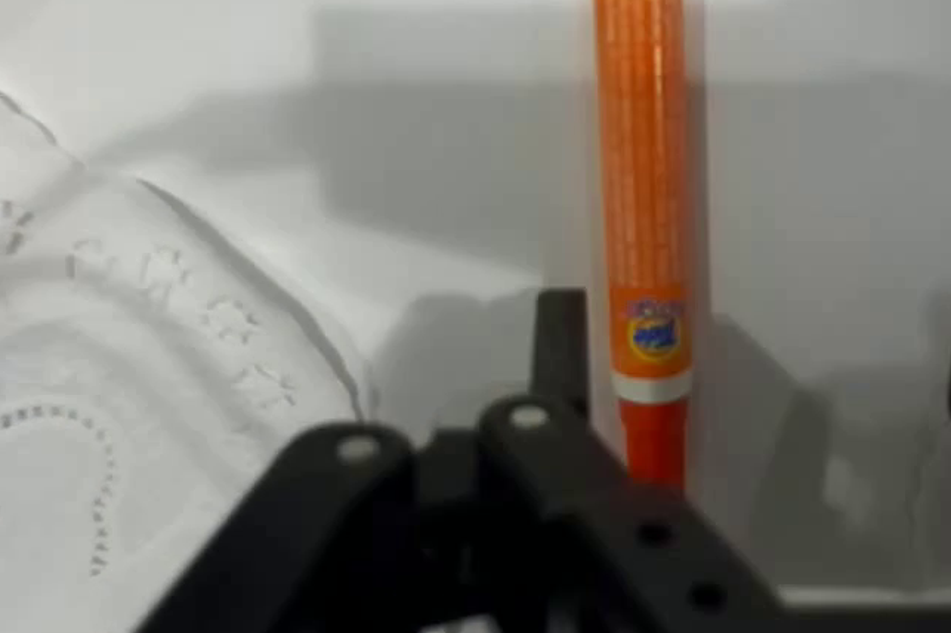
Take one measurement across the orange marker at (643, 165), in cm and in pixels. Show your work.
Real size ≈ 1.6 cm
Endpoints: (601, 167), (686, 164)
Size in pixels = √((686 − 601)² + (167 − 164)²) = 85 px
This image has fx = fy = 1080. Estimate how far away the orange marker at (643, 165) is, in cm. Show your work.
Distance = focal length × real size / size in pixels = 1080 × 1.6 / 85 = 20.3 cm
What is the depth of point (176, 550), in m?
0.24
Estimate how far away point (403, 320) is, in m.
0.23
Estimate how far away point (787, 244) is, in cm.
22.3
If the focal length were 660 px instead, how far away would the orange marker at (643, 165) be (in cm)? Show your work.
Distance = focal length × real size / size in pixels = 660 × 1.6 / 85 = 12.4 cm
